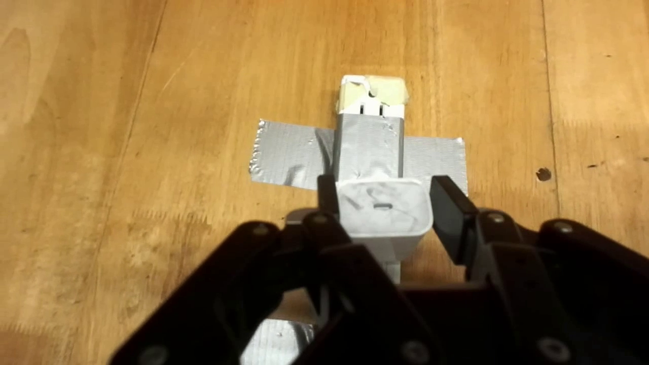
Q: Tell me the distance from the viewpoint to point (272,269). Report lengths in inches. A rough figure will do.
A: 4 in.
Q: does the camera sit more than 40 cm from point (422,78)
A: No.
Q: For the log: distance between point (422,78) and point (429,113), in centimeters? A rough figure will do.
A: 3 cm.
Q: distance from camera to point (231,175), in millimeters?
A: 266 mm.
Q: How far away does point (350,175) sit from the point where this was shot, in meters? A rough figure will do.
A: 0.23 m.
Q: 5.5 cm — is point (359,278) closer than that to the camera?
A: No.
